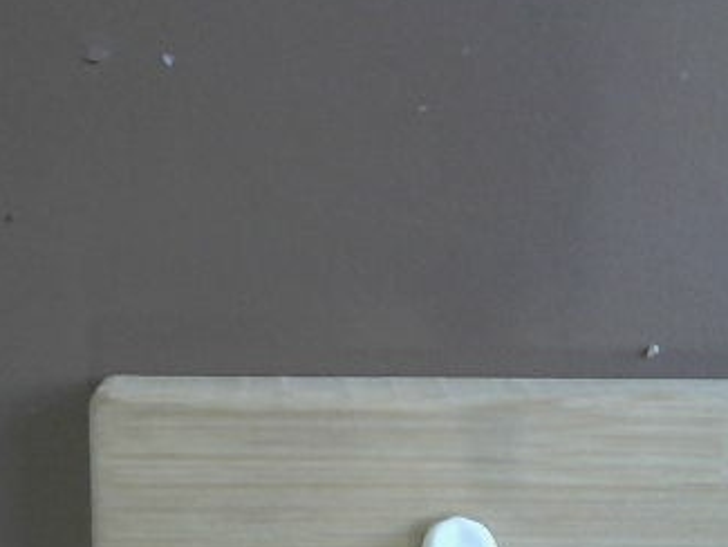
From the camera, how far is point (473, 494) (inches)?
8.7 in
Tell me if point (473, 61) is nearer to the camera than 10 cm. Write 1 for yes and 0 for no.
0
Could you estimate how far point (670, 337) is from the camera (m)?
0.237 m
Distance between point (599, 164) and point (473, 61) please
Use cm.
3.5 cm
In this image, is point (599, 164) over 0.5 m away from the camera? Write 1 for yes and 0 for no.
0
